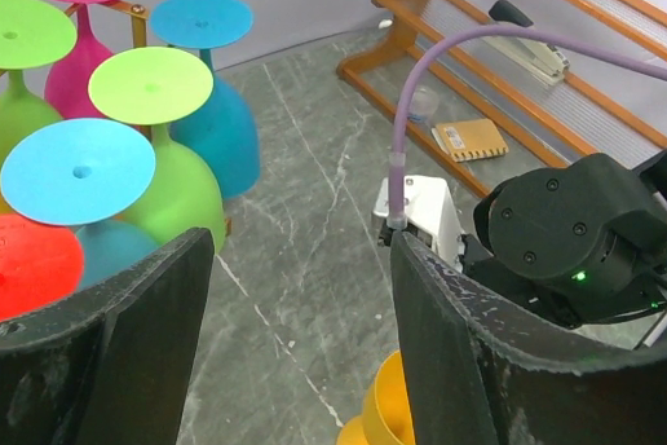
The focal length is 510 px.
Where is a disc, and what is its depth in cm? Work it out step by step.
Pixel: (76, 171)
Endpoints: (1, 171), (154, 171)
Size in pixels = 154 - 1 = 153 px
True size ~ 7.4 cm
Distance = focal length * true size / size in pixels = 510 * 7.4 / 153 = 24.7 cm
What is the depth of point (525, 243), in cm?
24.9
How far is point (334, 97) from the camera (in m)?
0.87
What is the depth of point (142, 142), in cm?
27.9
